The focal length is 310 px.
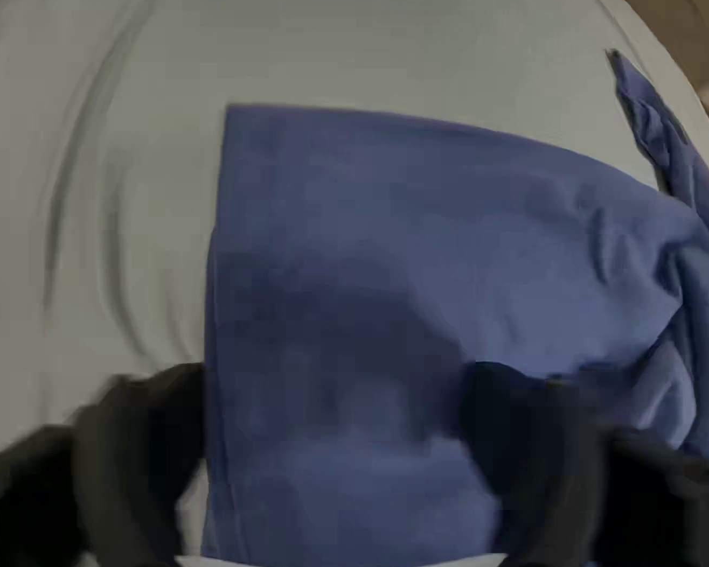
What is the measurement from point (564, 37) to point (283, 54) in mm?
213

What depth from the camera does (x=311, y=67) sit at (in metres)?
0.104

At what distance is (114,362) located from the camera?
0.082 metres

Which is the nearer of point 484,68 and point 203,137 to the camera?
point 203,137

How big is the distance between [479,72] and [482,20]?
0.189 ft

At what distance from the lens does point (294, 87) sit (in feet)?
0.333

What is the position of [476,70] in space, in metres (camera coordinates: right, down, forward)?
(0.062, -0.101, 0.117)

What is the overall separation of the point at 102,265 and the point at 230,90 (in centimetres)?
8.4

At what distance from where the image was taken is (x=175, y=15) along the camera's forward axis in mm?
98

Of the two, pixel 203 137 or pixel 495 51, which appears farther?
pixel 495 51

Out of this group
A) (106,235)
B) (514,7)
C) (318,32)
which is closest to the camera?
(106,235)

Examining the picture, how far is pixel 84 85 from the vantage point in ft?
0.287

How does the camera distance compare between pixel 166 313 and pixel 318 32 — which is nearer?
pixel 166 313

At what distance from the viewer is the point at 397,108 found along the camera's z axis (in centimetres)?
10.7

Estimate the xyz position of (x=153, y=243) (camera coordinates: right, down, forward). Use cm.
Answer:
(-6.8, -1.1, 8.8)

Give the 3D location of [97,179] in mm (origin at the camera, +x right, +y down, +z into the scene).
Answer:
(-100, -37, 86)

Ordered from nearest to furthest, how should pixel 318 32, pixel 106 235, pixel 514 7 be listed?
pixel 106 235 → pixel 318 32 → pixel 514 7

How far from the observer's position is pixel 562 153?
11.9 cm

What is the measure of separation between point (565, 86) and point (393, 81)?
0.117m

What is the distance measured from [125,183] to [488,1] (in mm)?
239

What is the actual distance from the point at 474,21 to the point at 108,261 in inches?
8.67

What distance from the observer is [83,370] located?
79mm

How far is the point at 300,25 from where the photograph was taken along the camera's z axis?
0.349 feet
